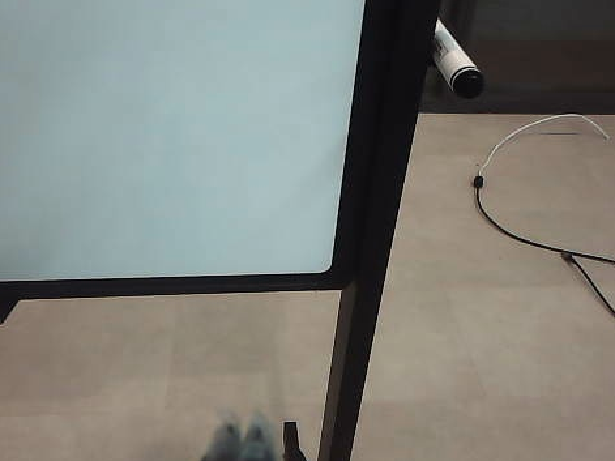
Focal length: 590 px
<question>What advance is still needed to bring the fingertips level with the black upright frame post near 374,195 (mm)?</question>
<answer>Around 259 mm</answer>
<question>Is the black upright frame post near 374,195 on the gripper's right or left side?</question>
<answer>Right</answer>
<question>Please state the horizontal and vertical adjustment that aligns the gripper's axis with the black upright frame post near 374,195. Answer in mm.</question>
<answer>Right 52 mm and down 107 mm</answer>
